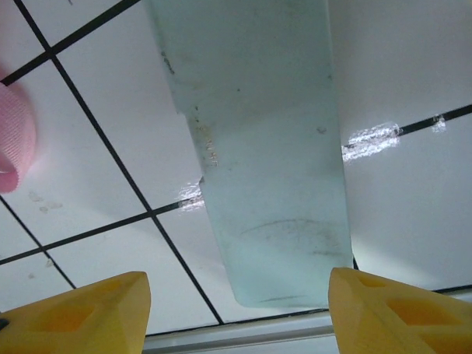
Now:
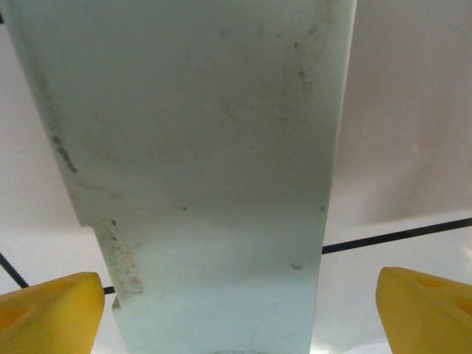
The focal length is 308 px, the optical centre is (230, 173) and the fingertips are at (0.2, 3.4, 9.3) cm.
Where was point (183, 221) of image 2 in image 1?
[238, 100]
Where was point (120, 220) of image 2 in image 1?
[200, 105]
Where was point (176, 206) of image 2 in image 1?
[233, 89]
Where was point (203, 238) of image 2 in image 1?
[252, 111]
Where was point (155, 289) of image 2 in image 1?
[225, 161]
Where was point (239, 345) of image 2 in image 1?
[291, 214]
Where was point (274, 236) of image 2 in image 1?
[299, 104]
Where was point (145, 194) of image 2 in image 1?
[214, 83]
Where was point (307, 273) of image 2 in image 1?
[329, 135]
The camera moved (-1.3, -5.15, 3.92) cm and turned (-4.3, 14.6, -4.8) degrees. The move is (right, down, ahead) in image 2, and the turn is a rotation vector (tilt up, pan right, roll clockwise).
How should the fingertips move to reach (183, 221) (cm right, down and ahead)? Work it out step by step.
Same point in image 1: (238, 100)
Lens distortion: small
Corrected for the turn = (238, 100) rotated by (4.3, -14.6, 4.8) degrees = (165, 71)
Parallax in y = 71 - 221 = -150 px
Pixels from centre = 71 - 173 = -102 px
Depth = (focal length * move down - pixels from centre * move ahead) / parallax = (308 * (-5.15) - (-102) * 3.92) / (-150) = (-1586.2 - (-399.84)) / (-150) = -1186.36 / (-150) = 7.9 cm
Right of the camera = (x - centre x) * depth / focal length = (183 - 230) * 7.9 / 308 = -1.2 cm
Down from the camera = (y - centre y) * depth / focal length = (221 - 173) * 7.9 / 308 = 1.2 cm
From the fingertips = (right, down, depth) - fingertips = (-1.2, 1.2, 7.9) - (0.2, 3.4, 9.3) = (-1.4, -2.2, -1.4) cm
Between the fingers? no
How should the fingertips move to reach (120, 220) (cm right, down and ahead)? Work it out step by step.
Same point in image 1: (200, 105)
Lens distortion: small
Corrected for the turn = (200, 105) rotated by (4.3, -14.6, 4.8) degrees = (123, 70)
Parallax in y = 70 - 220 = -150 px
Pixels from centre = 70 - 173 = -103 px
Depth = (focal length * move down - pixels from centre * move ahead) / parallax = (308 * (-5.15) - (-103) * 3.92) / (-150) = (-1586.2 - (-403.76)) / (-150) = -1182.44 / (-150) = 7.9 cm
Right of the camera = (x - centre x) * depth / focal length = (120 - 230) * 7.9 / 308 = -2.8 cm
Down from the camera = (y - centre y) * depth / focal length = (220 - 173) * 7.9 / 308 = 1.2 cm
From the fingertips = (right, down, depth) - fingertips = (-2.8, 1.2, 7.9) - (0.2, 3.4, 9.3) = (-3.0, -2.2, -1.4) cm
Between the fingers? no
